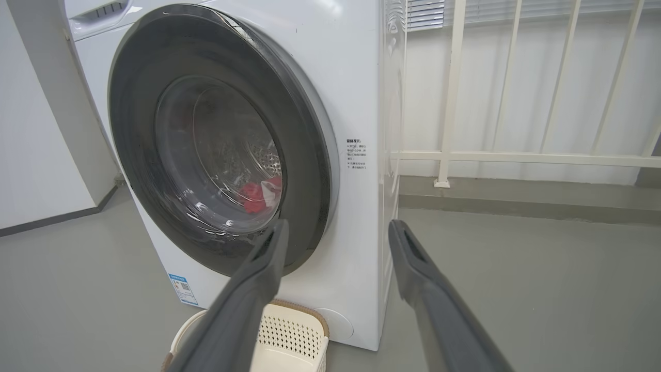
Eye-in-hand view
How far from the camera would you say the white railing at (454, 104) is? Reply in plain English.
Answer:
Approximately 1142 mm.
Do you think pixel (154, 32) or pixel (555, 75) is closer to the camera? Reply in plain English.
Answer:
That's pixel (154, 32).
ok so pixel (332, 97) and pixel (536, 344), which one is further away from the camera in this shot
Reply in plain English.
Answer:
Looks like pixel (536, 344).
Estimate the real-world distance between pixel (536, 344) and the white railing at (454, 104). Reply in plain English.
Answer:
I get 975 mm.
